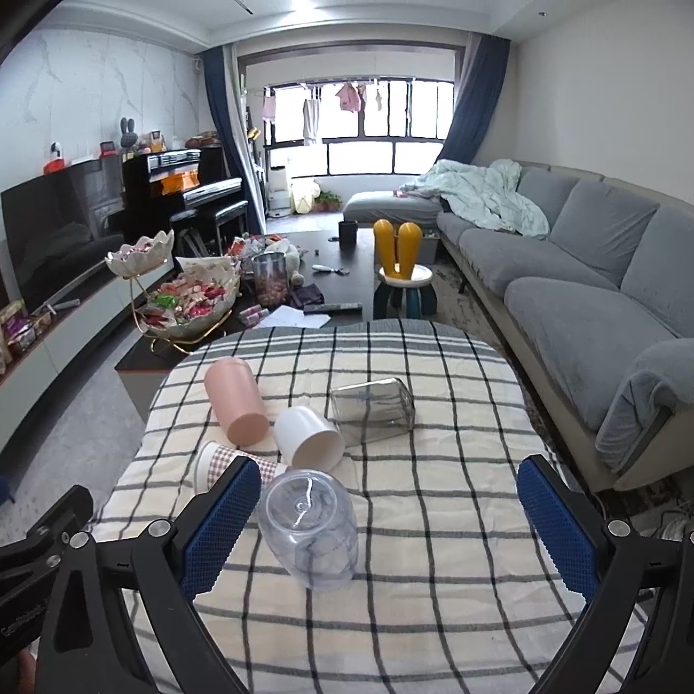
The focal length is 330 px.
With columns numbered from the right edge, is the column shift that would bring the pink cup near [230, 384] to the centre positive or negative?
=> negative
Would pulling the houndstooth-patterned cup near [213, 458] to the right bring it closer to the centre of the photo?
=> yes
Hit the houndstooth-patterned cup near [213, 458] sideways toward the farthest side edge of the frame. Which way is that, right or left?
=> right
